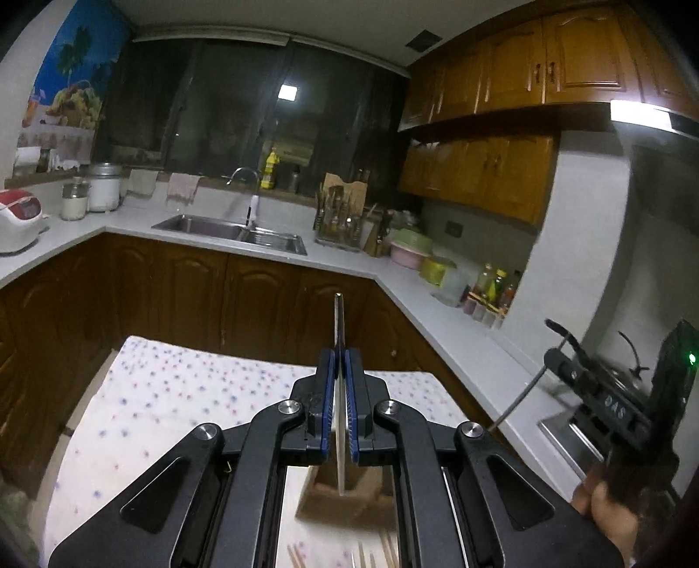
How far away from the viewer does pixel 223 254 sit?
3.704ft

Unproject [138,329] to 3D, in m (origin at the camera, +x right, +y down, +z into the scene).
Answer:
(-1.063, 0.225, 1.151)

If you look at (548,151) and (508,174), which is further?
(508,174)

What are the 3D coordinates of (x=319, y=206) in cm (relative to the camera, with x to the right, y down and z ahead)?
(-9.8, -46.8, 150.6)

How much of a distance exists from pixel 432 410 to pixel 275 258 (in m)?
0.913

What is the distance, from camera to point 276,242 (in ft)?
4.643

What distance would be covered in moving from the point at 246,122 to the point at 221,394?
68.96 inches

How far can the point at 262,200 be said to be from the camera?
156.0 centimetres

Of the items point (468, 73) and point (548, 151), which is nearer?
point (548, 151)

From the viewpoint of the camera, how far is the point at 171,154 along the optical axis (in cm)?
146.6

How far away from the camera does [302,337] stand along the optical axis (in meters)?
1.371

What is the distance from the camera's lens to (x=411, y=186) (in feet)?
5.280

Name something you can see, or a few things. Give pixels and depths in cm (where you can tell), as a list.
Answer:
- sink (227,227): 144.4 cm
- dish rack (341,223): 154.1 cm
- wooden utensil holder (323,499): 22.9 cm
- thin metal chopstick (338,315)
- pan (623,375)

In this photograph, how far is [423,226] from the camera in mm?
1917

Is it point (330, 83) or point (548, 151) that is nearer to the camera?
point (548, 151)

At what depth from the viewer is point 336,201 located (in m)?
1.499

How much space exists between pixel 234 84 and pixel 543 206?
1.950 metres

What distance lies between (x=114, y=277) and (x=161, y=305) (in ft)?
1.026
